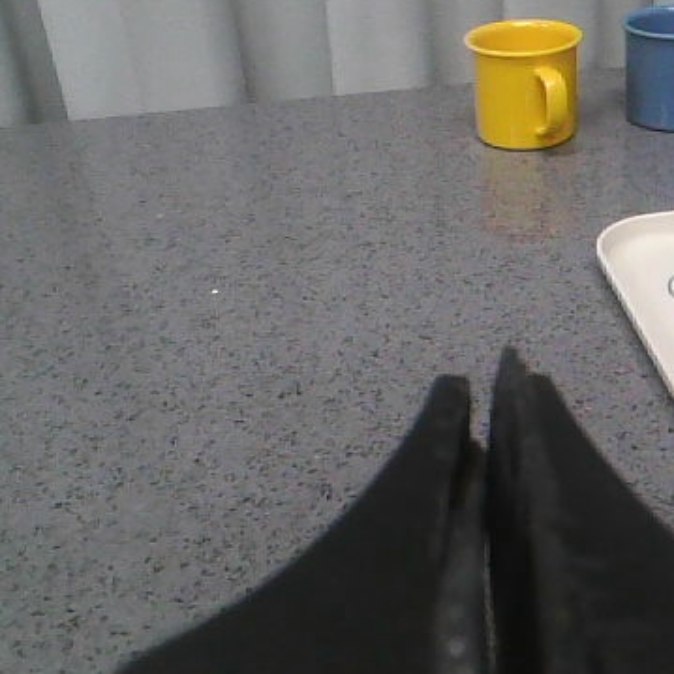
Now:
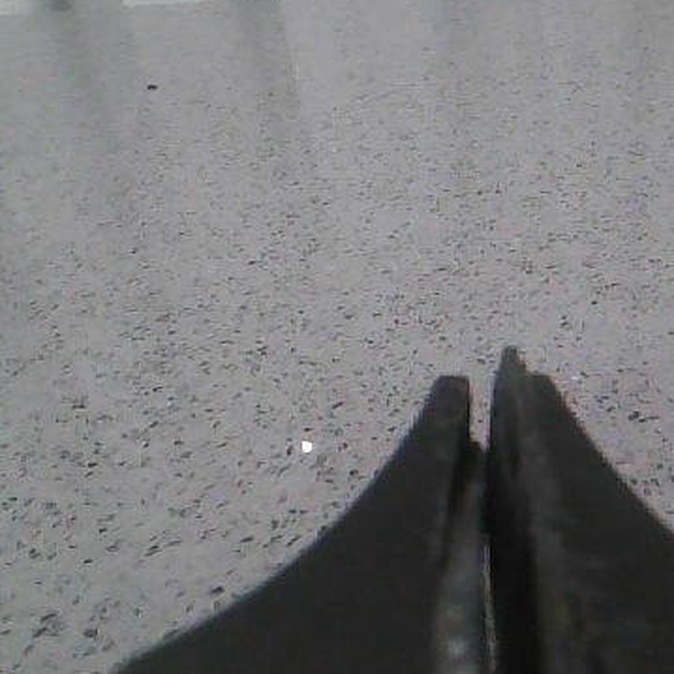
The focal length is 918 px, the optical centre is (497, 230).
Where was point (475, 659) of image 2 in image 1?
on the gripper
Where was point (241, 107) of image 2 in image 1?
[35, 286]
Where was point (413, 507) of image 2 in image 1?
on the gripper
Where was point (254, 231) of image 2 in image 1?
[56, 462]
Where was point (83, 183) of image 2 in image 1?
out of view
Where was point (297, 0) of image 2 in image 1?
[89, 126]
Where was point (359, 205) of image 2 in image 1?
[162, 420]
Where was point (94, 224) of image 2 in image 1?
out of view
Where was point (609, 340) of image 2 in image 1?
hidden
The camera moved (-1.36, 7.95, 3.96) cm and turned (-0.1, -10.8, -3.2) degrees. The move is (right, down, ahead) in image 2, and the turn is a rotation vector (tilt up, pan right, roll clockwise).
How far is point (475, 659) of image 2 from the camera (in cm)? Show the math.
Same point in image 1: it moves with the camera, so can't triangulate
Depth by eye ≈ 7.0 cm
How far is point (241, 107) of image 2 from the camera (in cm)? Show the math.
Same point in image 1: (35, 286)
Lens distortion: small
With the camera's turn undone = (35, 286) rotated by (0.1, 10.8, 3.2) degrees = (233, 261)
Disparity in y = 261 - 107 = 154 px
Pixels from centre = 261 - 230 = 31 px
Depth = (focal length × move down - pixels from centre × move ahead) / disparity = (918 × 7.95 - 31 × 3.96) / 154 = (7298.1 - 122.76) / 154 = 7175.34 / 154 = 46.6 cm
